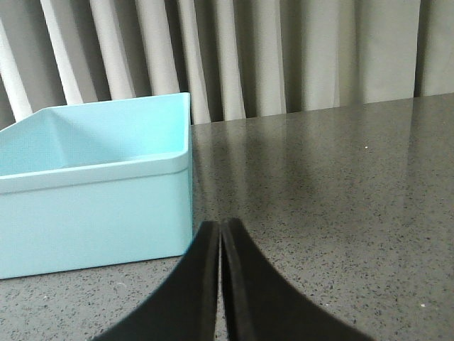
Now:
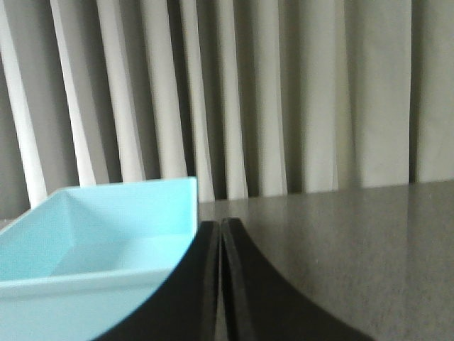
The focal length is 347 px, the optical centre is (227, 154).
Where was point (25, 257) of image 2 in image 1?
[11, 170]
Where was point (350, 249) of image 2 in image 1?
[351, 155]
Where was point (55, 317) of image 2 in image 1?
[40, 212]
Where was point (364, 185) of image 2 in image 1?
[367, 100]
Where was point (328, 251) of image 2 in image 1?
[328, 158]
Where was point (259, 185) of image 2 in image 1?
[257, 105]
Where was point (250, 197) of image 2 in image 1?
[248, 117]
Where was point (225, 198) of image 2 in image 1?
[221, 120]
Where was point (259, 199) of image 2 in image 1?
[257, 118]
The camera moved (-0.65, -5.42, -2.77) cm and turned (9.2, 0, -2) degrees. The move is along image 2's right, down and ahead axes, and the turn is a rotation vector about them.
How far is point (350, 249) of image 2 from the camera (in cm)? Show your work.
In image 1: (351, 155)
Lens distortion: small
With the camera's turn undone = (351, 155) rotated by (-9.2, 0, 2) degrees = (352, 216)
Shift in y = 216 - 249 = -33 px
Pixels from centre = 216 - 154 = 62 px
Depth = (focal length · move down - pixels from centre · move ahead) / shift = (347 · (-5.42) - 62 · (-2.77)) / (-33) = (-1880.74 - (-171.74)) / (-33) = -1709 / (-33) = 51.8 cm
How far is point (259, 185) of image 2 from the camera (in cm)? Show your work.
In image 1: (257, 105)
Lens distortion: small
With the camera's turn undone = (257, 105) rotated by (-9.2, 0, 2) degrees = (257, 162)
Shift in y = 162 - 185 = -23 px
Pixels from centre = 162 - 154 = 8 px
Depth = (focal length · move down - pixels from centre · move ahead) / shift = (347 · (-5.42) - 8 · (-2.77)) / (-23) = (-1880.74 - (-22.16)) / (-23) = -1858.58 / (-23) = 80.8 cm
